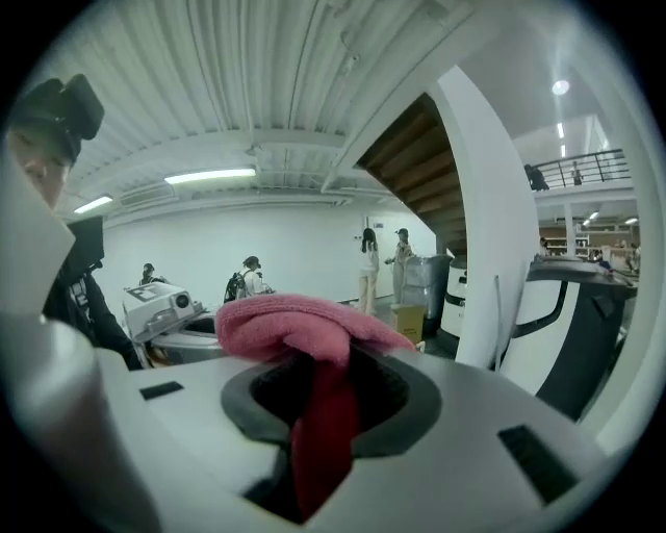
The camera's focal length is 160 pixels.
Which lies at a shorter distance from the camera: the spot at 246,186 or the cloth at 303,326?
cloth at 303,326
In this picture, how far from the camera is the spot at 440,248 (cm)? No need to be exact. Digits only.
268
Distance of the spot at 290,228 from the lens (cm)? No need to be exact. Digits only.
310
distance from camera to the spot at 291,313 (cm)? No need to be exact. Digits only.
9
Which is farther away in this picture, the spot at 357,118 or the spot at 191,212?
spot at 191,212
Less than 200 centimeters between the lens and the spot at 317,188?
No.
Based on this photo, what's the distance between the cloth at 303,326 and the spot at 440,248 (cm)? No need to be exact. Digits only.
341
